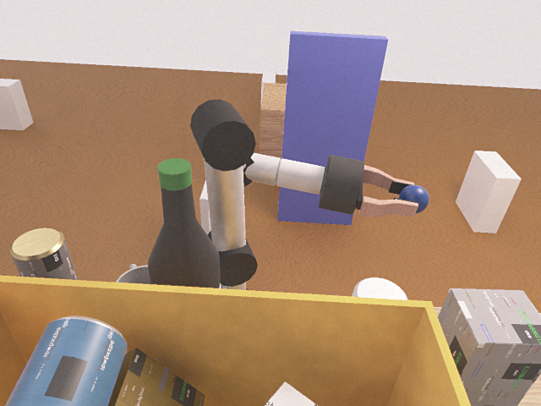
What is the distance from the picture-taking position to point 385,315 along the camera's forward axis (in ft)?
1.168

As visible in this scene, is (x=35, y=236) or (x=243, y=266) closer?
(x=243, y=266)

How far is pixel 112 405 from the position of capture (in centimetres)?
32.4

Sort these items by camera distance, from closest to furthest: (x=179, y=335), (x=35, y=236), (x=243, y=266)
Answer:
(x=179, y=335)
(x=243, y=266)
(x=35, y=236)

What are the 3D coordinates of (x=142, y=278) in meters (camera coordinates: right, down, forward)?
(-0.182, 0.107, 0.569)

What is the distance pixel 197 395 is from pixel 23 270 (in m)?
0.303

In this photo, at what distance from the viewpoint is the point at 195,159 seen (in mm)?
2893

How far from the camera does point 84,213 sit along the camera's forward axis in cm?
231.0

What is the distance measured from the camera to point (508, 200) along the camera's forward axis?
219.0cm

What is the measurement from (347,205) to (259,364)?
10.40 inches

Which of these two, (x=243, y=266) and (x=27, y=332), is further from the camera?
(x=243, y=266)

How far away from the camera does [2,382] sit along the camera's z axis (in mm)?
383

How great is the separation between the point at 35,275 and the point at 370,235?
194.0 centimetres

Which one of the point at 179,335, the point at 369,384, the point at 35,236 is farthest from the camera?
the point at 35,236

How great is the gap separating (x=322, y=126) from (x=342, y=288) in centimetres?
79.7

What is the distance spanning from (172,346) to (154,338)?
0.020 metres

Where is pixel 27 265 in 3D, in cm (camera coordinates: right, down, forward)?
(-31.6, 8.1, 52.1)

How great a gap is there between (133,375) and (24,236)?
313mm

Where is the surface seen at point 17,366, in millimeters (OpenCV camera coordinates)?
(-256, 165, 405)

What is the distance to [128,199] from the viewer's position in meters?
2.448

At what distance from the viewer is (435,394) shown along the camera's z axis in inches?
12.48

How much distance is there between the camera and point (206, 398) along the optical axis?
44.5cm
